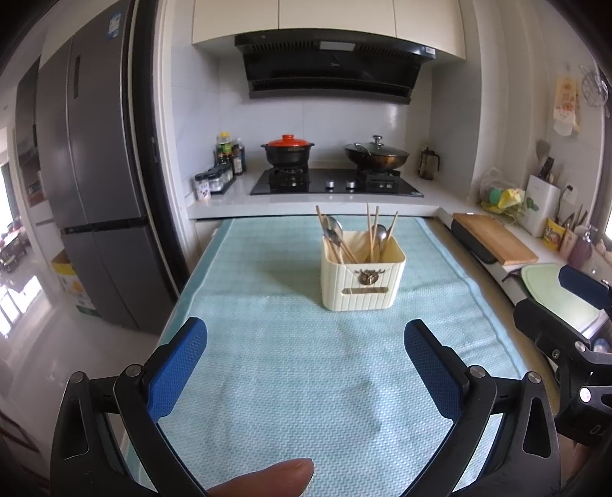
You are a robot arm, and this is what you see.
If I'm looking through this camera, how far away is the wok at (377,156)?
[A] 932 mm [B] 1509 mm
A
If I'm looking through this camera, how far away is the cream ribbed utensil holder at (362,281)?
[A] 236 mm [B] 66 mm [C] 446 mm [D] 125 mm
C
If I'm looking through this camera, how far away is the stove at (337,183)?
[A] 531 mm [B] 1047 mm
B
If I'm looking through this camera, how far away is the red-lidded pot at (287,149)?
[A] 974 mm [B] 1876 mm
A
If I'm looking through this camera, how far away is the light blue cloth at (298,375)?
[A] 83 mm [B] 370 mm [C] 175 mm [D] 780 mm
B
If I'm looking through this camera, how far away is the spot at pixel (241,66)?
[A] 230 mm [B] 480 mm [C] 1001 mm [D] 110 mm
C
